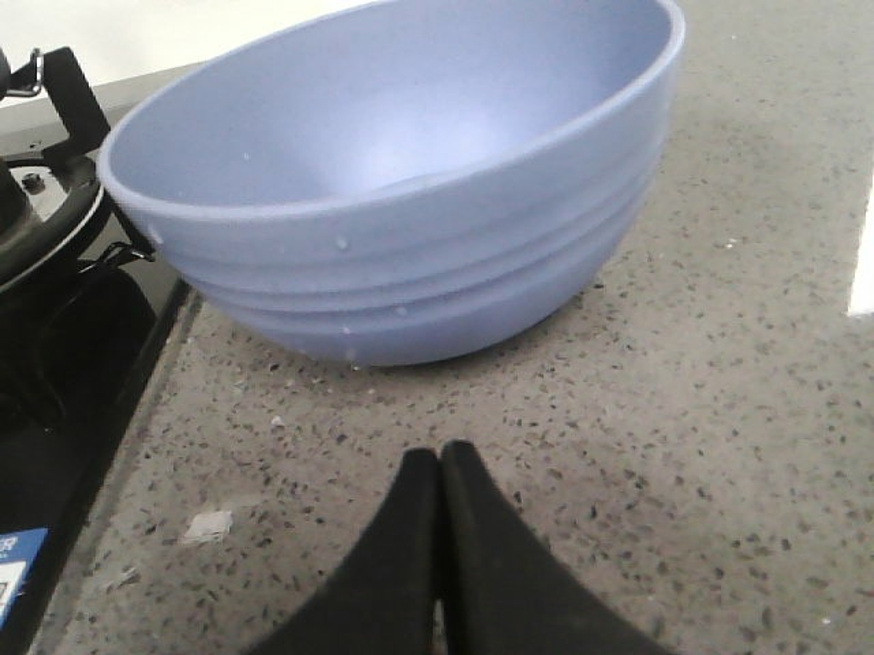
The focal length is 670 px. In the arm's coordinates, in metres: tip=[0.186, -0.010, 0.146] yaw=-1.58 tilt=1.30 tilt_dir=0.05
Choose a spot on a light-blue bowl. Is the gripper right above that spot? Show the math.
Light-blue bowl: at (432, 108)
Spot straight below the gripper: (479, 591)
Error right in the image ~ -0.001 m
Error up in the image ~ 0.181 m
Image right, in the arm's axes = (cos(yaw), sin(yaw)) = (cos(-1.58), sin(-1.58)) = (-0.009, -1.000)
Image up, in the arm's axes = (-sin(yaw), cos(yaw)) = (1.000, -0.009)
Move = error right * image right + error up * image up = -0.001 * (-0.009, -1.000) + 0.181 * (1.000, -0.009) = (0.181, -0.001) m
Goal = tip + move = (0.186, -0.010) + (0.181, -0.001) = (0.367, -0.011) m
Distance to move = sqrt(0.181**2 + (-0.001)**2) = 0.181 m
Lined up (within 0.02 m)? 0.181 >= 0.02, so no
